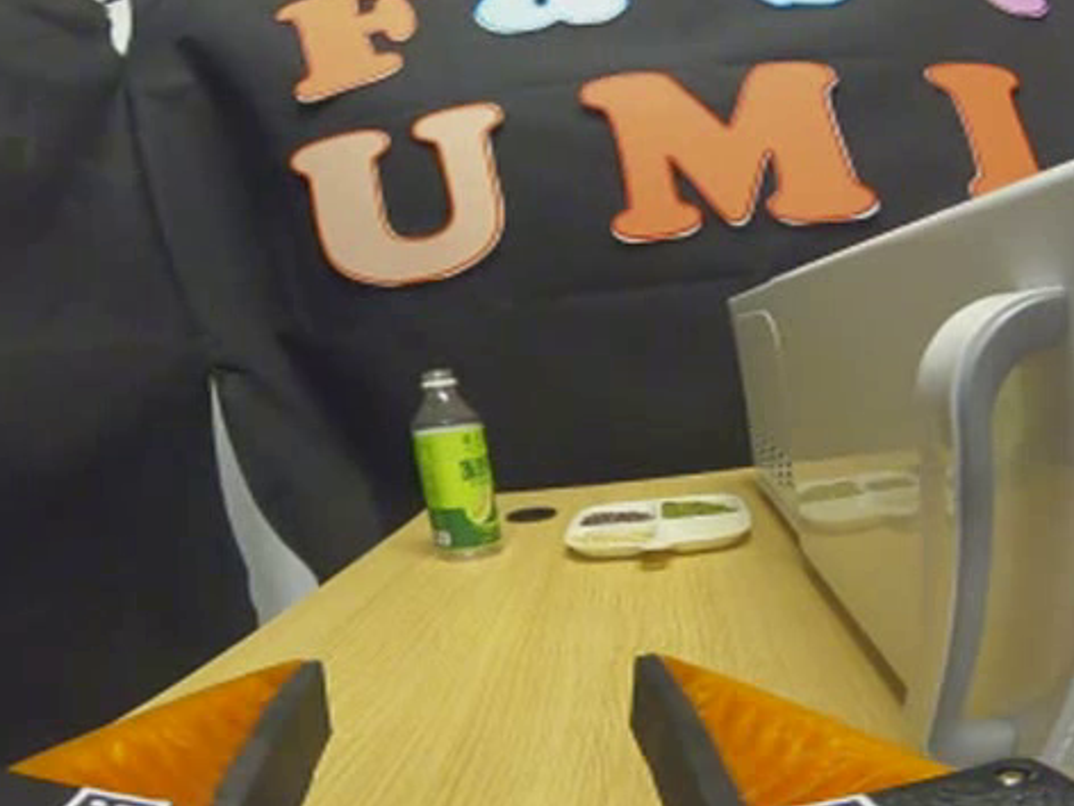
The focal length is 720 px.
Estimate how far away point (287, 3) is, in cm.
101.9
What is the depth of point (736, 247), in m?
0.891
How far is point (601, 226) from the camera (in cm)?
93.3
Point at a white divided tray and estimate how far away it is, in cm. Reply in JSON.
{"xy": [661, 529], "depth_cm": 62.0}
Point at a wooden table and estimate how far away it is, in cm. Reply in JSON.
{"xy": [485, 741], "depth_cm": 31.5}
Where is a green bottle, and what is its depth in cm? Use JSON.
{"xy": [453, 467], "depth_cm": 62.4}
